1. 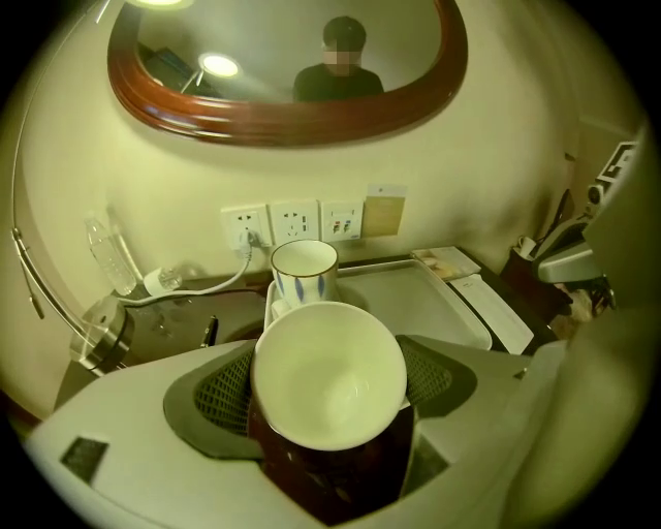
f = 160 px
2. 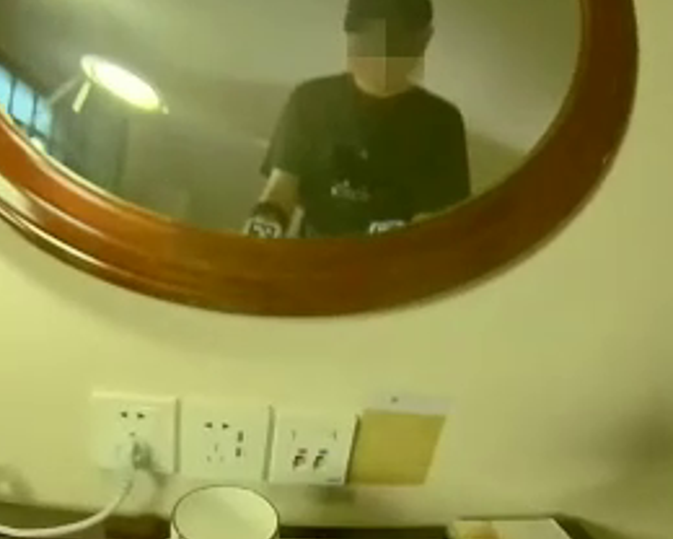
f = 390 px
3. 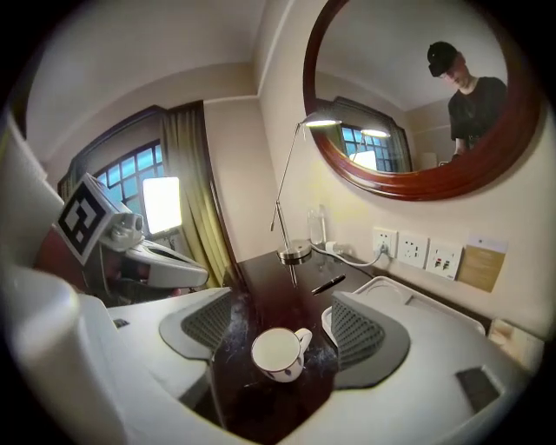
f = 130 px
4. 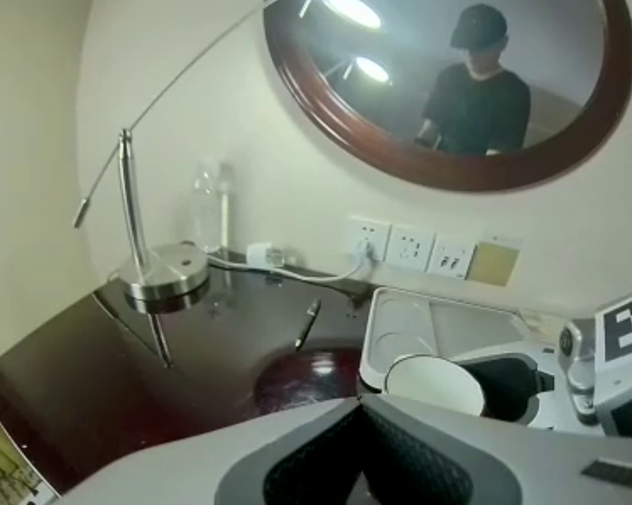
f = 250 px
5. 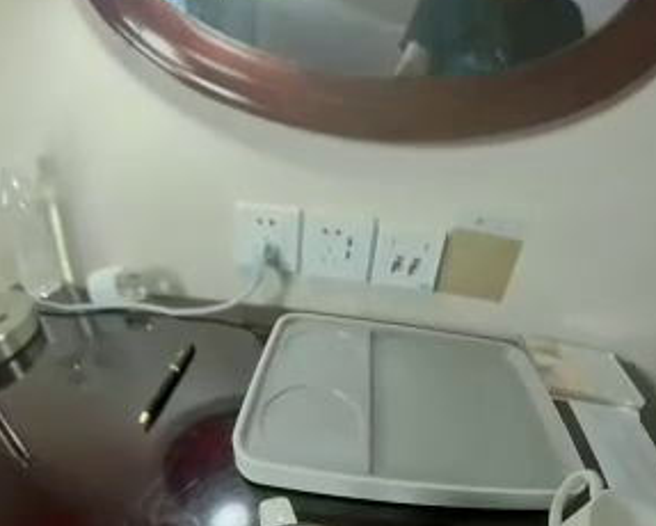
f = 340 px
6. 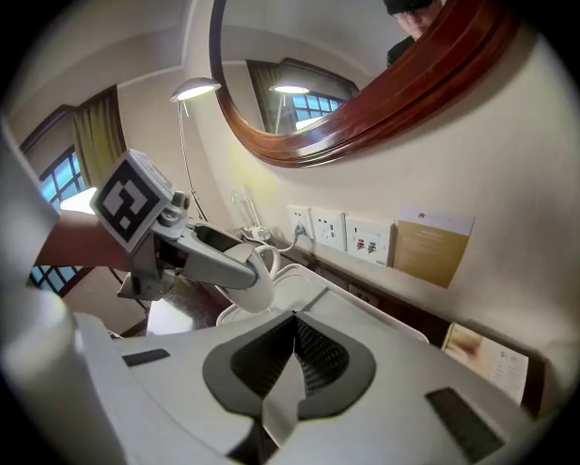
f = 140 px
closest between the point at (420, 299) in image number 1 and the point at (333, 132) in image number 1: the point at (333, 132) in image number 1
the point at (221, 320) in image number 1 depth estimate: 0.221 meters
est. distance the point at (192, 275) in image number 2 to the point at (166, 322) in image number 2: 0.059 meters
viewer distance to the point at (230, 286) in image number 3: 0.497 meters
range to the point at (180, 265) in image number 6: 0.119 meters
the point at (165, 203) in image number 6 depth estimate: 0.094 meters
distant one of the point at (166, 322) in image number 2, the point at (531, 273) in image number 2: the point at (531, 273) in image number 2
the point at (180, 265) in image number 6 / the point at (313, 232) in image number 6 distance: 0.297 meters
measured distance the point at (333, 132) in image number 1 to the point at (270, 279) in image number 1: 0.298 meters
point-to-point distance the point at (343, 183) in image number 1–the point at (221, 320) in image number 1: 0.329 meters
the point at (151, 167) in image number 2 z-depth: 0.341 meters
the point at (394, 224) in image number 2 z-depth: 0.386 meters
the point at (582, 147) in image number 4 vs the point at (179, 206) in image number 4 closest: the point at (582, 147) in image number 4
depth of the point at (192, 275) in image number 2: 0.334 meters
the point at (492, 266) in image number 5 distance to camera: 0.462 meters
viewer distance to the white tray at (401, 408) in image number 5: 0.309 meters
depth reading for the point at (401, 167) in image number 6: 0.147 meters
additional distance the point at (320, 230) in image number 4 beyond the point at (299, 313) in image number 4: 0.134 meters
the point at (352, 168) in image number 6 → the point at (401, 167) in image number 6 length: 0.076 meters
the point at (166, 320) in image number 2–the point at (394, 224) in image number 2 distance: 0.233 meters
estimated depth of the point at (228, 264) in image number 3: 1.260 meters
